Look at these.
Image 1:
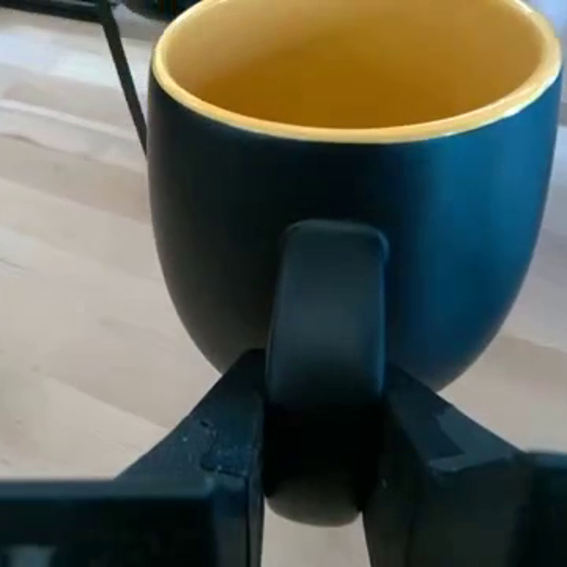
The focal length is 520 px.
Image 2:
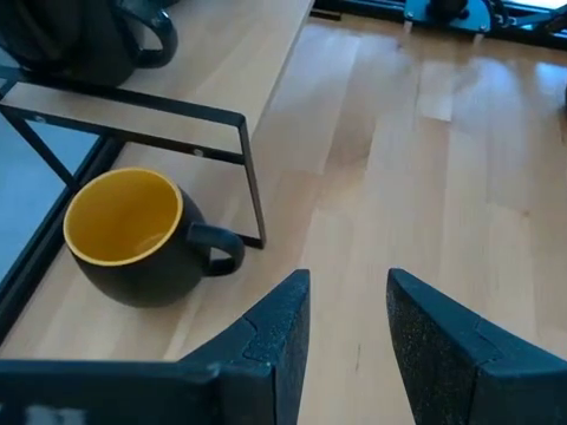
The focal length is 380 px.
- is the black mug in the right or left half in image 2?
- Left
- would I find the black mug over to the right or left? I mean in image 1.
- Right
